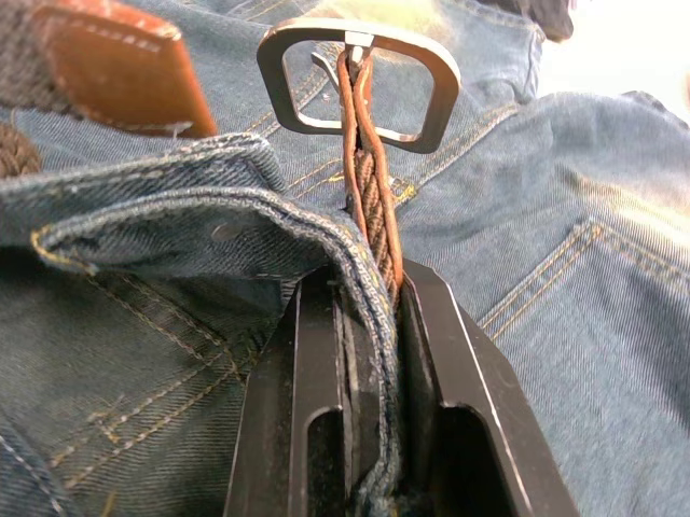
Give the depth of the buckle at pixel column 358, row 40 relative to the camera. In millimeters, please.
Looks like 93 millimeters.
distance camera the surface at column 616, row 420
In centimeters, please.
About 15.9 centimeters.
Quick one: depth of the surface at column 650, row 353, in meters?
It's 0.179 meters away.
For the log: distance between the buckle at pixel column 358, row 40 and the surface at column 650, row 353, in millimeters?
Somewhere around 177 millimeters.
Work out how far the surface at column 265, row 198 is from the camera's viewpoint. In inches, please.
Roughly 3.0 inches from the viewpoint.
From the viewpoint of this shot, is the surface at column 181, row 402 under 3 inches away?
no
